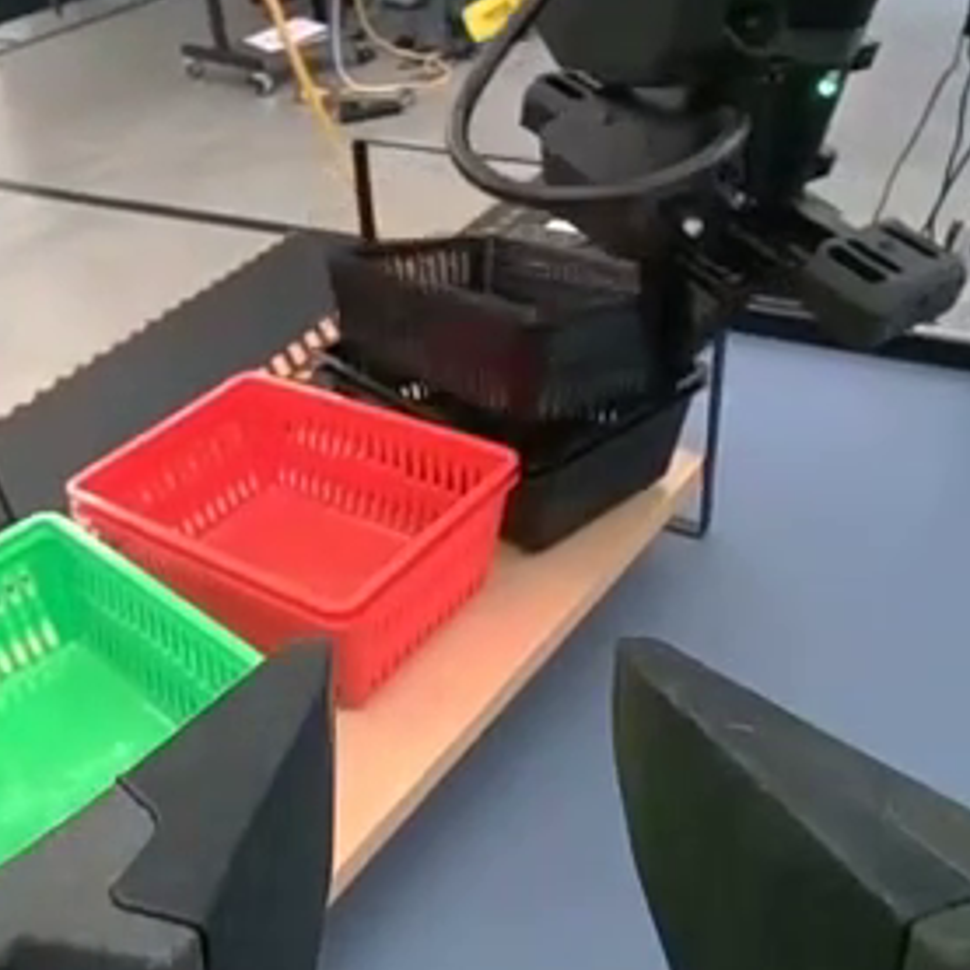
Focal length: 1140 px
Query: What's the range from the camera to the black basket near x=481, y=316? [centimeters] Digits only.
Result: 44.8
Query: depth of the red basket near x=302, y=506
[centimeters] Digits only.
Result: 52.1
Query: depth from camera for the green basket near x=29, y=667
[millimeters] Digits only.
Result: 450
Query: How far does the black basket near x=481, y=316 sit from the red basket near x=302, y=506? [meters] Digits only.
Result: 0.129
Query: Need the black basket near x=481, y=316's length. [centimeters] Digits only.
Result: 13.8
